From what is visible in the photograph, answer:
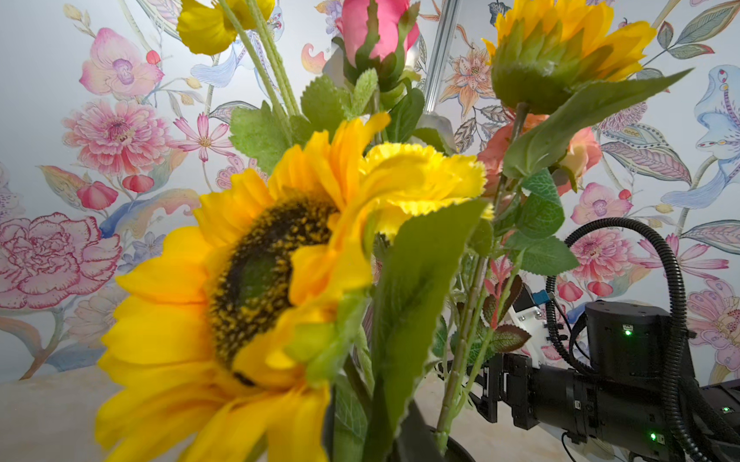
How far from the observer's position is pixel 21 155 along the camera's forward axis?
0.352 metres

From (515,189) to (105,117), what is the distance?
1.758ft

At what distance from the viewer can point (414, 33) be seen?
19.6 cm

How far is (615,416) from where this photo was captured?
11.26 inches

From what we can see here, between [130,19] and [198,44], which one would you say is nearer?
[198,44]

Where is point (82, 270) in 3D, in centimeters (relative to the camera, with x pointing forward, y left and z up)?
(42.5, 43.3, -5.5)

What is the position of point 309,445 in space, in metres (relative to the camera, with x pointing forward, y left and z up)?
(0.065, 0.013, -0.043)

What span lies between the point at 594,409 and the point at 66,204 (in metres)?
0.681

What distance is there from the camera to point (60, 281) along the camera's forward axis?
411 millimetres

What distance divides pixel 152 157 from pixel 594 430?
2.136ft

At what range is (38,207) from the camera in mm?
375

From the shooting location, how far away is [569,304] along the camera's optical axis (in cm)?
65.4

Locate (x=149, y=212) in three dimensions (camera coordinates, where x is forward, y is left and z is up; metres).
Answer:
(0.466, 0.364, 0.029)

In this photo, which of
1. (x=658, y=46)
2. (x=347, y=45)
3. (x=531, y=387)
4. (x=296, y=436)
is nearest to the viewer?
(x=296, y=436)

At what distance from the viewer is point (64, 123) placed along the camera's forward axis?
1.218 ft

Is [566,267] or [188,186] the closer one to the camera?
[566,267]

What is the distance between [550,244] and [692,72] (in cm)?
65.3

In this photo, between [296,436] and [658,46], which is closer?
[296,436]

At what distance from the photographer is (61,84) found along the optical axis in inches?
14.15

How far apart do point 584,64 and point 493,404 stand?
29.7 centimetres

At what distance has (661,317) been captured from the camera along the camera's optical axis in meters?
0.275

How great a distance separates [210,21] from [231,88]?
0.366 meters

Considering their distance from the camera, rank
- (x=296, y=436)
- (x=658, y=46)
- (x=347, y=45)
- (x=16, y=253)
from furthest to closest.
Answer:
(x=658, y=46), (x=16, y=253), (x=347, y=45), (x=296, y=436)
